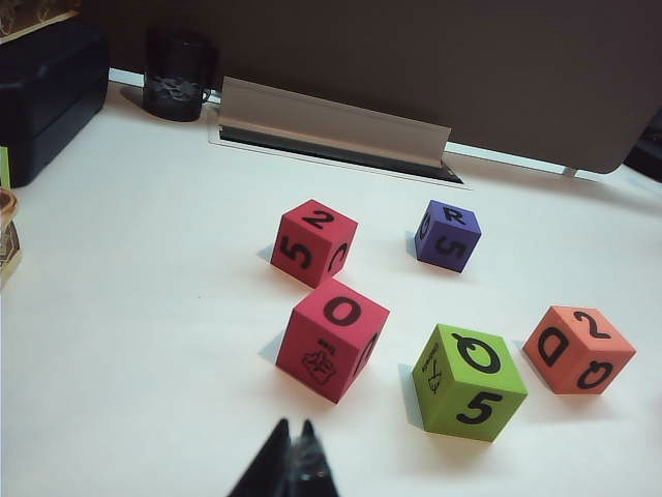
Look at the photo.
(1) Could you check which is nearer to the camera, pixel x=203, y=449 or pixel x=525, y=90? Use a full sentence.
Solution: Depth-wise, of pixel x=203, y=449 and pixel x=525, y=90, the nearer is pixel x=203, y=449.
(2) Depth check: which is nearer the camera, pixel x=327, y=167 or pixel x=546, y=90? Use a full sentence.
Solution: Between pixel x=327, y=167 and pixel x=546, y=90, the one closer to the camera is pixel x=327, y=167.
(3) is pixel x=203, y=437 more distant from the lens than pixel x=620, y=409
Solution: no
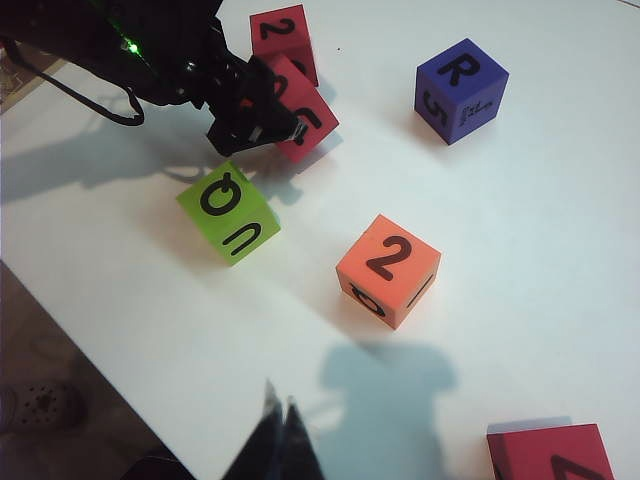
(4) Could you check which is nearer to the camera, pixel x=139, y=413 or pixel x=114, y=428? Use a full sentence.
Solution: Depth-wise, of pixel x=139, y=413 and pixel x=114, y=428, the nearer is pixel x=139, y=413.
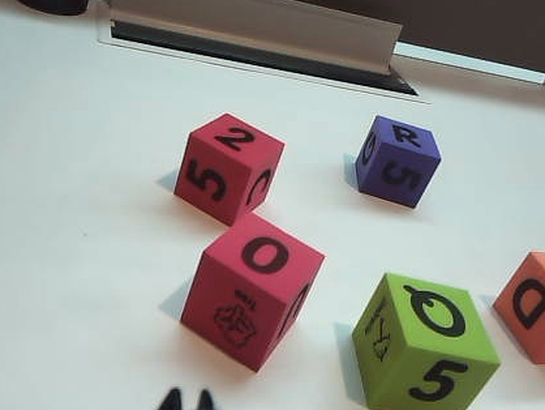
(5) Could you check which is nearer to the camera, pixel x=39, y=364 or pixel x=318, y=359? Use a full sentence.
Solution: Depth-wise, of pixel x=39, y=364 and pixel x=318, y=359, the nearer is pixel x=39, y=364.
